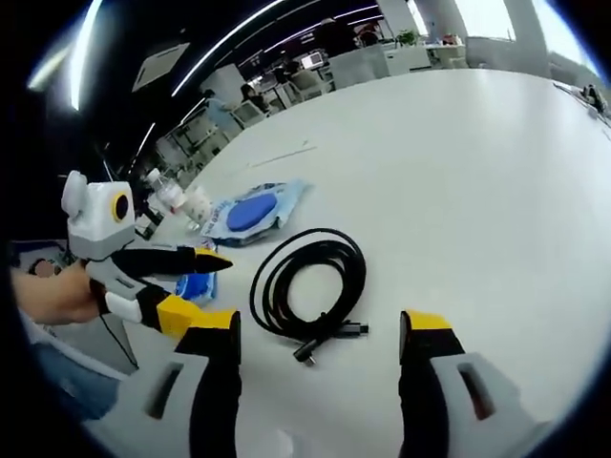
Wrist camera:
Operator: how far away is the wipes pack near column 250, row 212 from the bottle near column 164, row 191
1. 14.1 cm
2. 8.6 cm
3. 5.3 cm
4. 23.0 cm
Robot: 4. 23.0 cm
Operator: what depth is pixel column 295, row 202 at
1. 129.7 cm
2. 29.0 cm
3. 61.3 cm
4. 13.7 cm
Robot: 2. 29.0 cm
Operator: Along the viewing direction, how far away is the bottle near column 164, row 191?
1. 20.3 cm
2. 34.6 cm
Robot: 2. 34.6 cm
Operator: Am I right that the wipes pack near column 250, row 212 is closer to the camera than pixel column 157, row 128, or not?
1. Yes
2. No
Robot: 1. Yes
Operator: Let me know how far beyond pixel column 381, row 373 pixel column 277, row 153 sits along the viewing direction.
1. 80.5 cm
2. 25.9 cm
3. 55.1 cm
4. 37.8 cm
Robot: 4. 37.8 cm
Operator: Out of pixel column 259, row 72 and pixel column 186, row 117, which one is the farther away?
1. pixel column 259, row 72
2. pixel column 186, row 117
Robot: 2. pixel column 186, row 117
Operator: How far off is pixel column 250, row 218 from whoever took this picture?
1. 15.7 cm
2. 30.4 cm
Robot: 2. 30.4 cm
